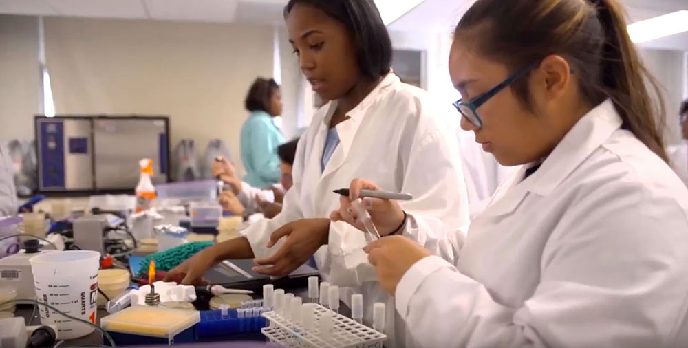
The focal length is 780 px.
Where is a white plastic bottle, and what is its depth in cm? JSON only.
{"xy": [145, 186], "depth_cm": 294.5}
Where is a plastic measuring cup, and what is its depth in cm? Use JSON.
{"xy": [67, 289], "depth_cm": 123.6}
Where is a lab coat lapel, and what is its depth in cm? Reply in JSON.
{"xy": [559, 160], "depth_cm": 103.9}
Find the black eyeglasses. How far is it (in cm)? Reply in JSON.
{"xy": [486, 96], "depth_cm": 108.0}
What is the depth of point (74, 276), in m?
1.238
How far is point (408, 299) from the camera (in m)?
1.051
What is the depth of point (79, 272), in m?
1.239
